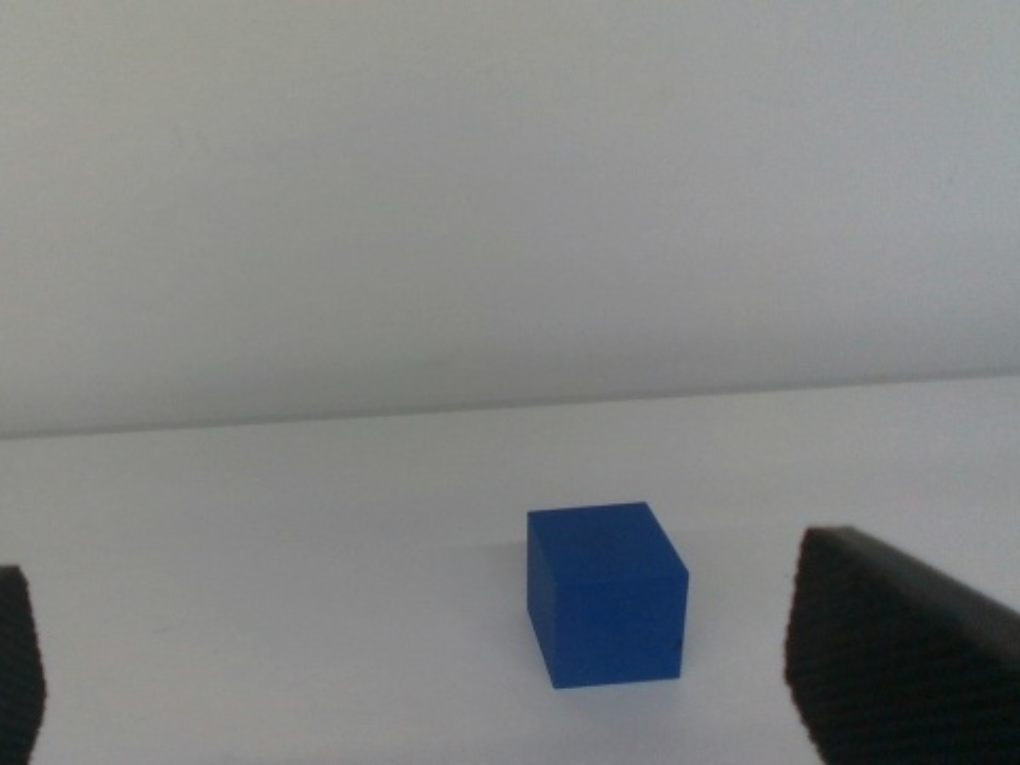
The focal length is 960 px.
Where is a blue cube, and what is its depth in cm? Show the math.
Position in the image: (606, 591)
Edges: (601, 507), (615, 683)
Apparent size = sqrt((615 - 601)^2 + (683 - 507)^2) = 177 px
Real size: about 6.8 cm
Distance from the camera = focal length * real size / apparent size = 960 * 6.8 / 177 = 36.9 cm
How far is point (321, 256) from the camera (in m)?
0.598
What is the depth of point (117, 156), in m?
0.567
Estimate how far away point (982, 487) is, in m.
0.487
